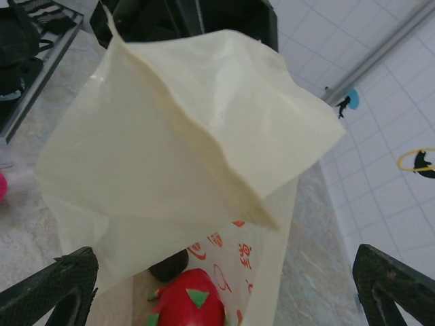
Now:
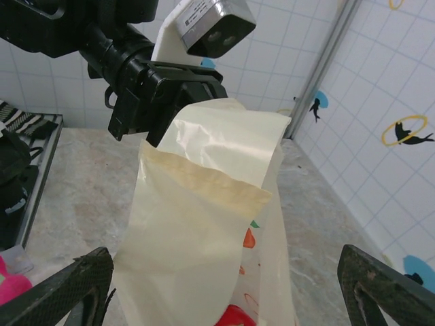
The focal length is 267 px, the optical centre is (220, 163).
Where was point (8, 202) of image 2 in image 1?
[3, 88]
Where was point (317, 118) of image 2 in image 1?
[341, 116]
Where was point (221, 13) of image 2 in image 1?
moved
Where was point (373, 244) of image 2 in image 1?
[346, 255]
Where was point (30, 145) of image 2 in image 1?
[41, 35]
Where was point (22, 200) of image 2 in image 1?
[18, 91]
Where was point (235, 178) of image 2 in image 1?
moved
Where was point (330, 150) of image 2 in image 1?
[341, 153]
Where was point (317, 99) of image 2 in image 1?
[348, 97]
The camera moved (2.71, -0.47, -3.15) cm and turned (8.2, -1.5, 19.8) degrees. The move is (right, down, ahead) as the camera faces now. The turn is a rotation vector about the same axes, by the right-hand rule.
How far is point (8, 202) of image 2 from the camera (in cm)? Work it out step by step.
Match in image 1: (3, 88)
Lens distortion: small
Corrected for the turn = (3, 88) rotated by (-8.2, 1.5, -19.8) degrees = (11, 202)
Disparity in x = 11 - 8 = 3 px, too small to triangulate
Estimated depth ≈ 44.9 cm
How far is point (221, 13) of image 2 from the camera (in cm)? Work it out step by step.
Match in image 1: it moved, so can't triangulate
Estimated depth ≈ 16.4 cm
